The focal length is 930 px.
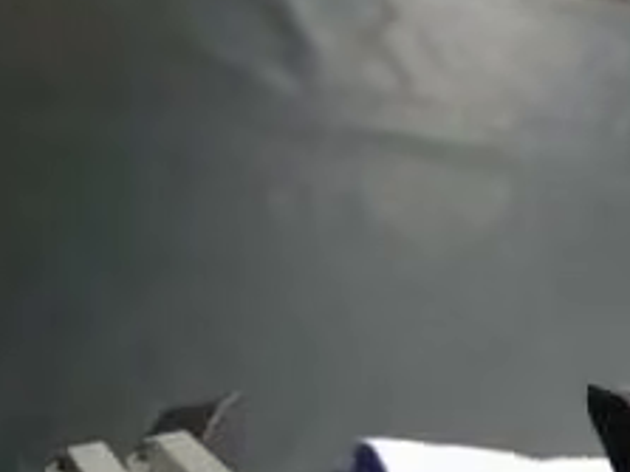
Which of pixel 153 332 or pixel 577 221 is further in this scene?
pixel 577 221

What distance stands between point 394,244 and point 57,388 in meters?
0.136

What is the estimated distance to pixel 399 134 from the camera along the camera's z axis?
414 millimetres

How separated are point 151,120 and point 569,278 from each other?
0.602 feet

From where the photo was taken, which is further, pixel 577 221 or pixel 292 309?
pixel 577 221

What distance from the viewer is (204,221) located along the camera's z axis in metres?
0.353

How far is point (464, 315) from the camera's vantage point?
33.8cm

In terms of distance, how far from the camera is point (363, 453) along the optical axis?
262 millimetres

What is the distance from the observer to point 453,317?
0.336 m

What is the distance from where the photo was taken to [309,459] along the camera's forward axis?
283 millimetres

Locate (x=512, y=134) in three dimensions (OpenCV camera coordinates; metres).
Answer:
(0.093, -0.048, 0.429)

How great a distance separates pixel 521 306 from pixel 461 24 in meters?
0.210

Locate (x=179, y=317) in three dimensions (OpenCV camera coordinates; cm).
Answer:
(-4.4, 2.7, 31.6)

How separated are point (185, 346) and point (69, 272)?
50mm

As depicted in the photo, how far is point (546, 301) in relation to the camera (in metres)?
0.351

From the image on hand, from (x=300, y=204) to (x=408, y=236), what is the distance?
0.145 feet

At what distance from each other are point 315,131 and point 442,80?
8.6cm

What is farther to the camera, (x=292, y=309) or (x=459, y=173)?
(x=459, y=173)

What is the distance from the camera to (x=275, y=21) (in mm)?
469

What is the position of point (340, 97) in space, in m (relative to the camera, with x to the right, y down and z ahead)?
(0.012, -0.064, 0.429)

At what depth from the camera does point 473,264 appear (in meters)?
0.359
